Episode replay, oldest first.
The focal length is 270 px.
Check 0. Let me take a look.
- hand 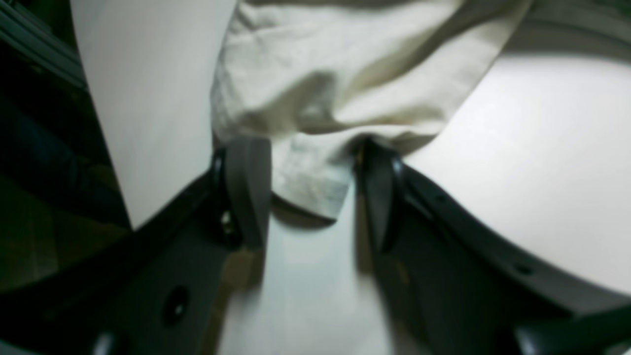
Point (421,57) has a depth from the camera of 13.7 centimetres.
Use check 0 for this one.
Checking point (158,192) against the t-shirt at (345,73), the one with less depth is the t-shirt at (345,73).
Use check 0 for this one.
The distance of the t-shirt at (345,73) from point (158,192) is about 13.3 centimetres.
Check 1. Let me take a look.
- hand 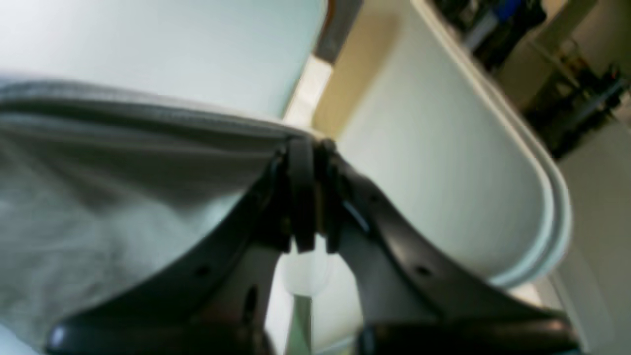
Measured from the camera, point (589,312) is 88.7 centimetres away.
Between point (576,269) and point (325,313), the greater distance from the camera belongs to point (576,269).
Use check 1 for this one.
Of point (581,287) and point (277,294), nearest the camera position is point (277,294).
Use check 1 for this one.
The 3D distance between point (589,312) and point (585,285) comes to 9.0 centimetres.
